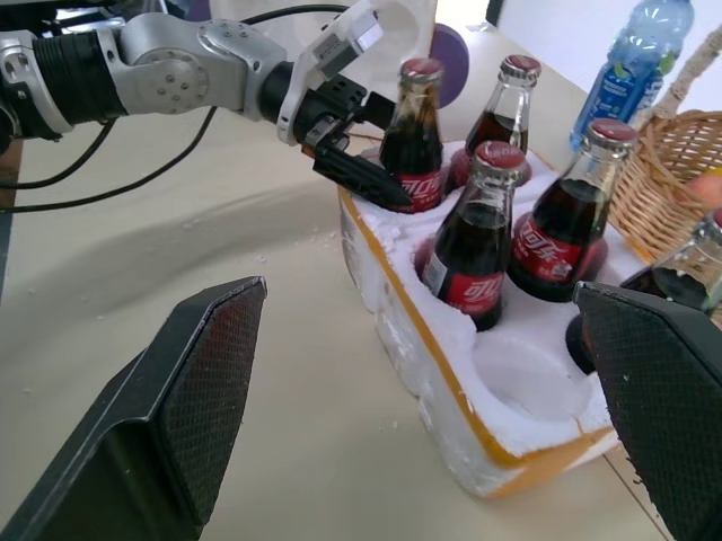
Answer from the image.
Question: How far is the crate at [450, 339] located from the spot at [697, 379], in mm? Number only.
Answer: 193

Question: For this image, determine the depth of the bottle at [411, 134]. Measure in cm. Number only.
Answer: 30

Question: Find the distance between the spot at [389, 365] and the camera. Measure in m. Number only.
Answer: 0.35

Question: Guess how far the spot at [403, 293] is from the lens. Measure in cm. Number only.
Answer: 28

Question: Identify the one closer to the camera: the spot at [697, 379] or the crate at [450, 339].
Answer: spot at [697, 379]

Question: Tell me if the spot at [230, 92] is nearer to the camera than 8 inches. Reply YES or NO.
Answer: NO

